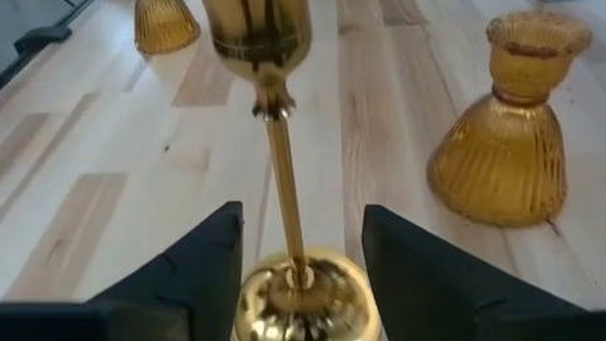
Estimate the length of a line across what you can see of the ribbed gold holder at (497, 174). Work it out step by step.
Real size ≈ 9.9 cm
Edges: (490, 222), (524, 11)
Size in pixels = √((524 - 490)² + (222 - 11)²) = 214 px
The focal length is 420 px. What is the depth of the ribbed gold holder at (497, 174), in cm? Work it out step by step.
Depth = focal length · real size / size in pixels = 420 · 9.9 / 214 = 19.4 cm
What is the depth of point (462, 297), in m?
0.061
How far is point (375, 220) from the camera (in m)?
0.093
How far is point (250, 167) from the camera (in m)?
0.262
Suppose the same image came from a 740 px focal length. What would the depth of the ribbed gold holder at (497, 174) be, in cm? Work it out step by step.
Depth = focal length · real size / size in pixels = 740 · 9.9 / 214 = 34.2 cm
